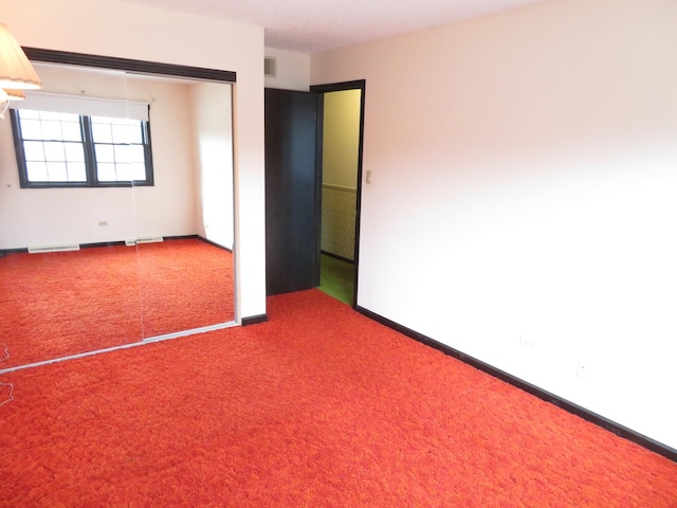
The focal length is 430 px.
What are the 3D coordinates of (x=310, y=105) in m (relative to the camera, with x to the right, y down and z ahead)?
(-0.29, -1.54, 4.50)

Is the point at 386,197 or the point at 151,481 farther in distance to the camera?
the point at 386,197

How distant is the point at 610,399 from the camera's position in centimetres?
252

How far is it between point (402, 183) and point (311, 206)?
4.42ft

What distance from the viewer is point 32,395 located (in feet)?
8.95

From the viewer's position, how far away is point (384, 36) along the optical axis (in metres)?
3.60

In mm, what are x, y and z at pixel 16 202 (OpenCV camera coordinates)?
(-2266, -361, 3057)

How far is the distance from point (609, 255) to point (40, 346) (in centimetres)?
391

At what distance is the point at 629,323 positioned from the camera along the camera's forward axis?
7.85ft

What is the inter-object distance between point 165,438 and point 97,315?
168 centimetres

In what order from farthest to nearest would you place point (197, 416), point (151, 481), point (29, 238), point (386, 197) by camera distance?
point (386, 197), point (29, 238), point (197, 416), point (151, 481)

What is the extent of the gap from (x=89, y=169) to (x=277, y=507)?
8.98ft

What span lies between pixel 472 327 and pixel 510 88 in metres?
1.68

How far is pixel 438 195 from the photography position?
338 cm

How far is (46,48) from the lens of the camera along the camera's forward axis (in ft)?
9.02

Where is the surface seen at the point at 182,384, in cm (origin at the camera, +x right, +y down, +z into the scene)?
(-104, 87, 291)

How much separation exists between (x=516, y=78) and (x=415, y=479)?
2.43 meters

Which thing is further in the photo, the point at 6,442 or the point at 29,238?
the point at 29,238

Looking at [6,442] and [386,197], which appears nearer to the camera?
[6,442]

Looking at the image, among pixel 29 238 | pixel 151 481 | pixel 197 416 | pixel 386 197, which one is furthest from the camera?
pixel 386 197

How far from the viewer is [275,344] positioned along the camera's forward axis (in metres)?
3.54

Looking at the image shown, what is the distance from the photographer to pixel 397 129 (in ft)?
12.1

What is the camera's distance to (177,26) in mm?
3141
